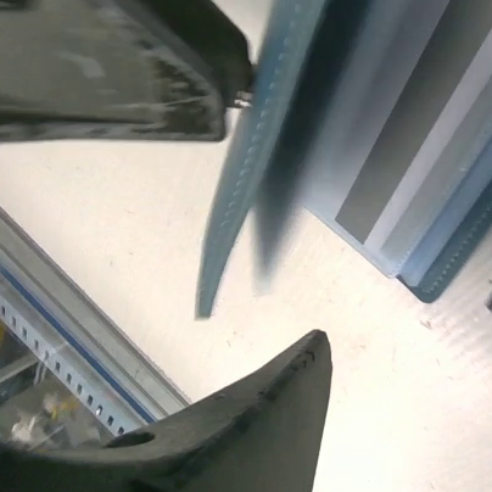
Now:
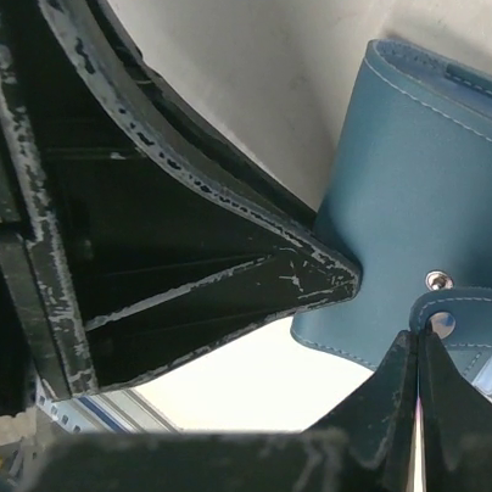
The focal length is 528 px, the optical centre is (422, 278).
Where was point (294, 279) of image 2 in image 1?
moved
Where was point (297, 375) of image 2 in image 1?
hidden
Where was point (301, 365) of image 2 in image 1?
hidden
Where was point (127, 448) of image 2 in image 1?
on the gripper
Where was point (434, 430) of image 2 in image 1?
on the gripper
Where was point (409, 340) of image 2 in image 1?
on the gripper
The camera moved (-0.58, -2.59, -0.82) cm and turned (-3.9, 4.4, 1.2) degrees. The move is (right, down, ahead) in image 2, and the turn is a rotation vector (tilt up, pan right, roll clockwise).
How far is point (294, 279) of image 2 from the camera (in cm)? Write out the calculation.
Same point in image 1: it moved, so can't triangulate
Depth by eye ≈ 15.3 cm
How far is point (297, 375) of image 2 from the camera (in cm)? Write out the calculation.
Same point in image 1: hidden, so can't triangulate
Depth by eye ≈ 23.7 cm
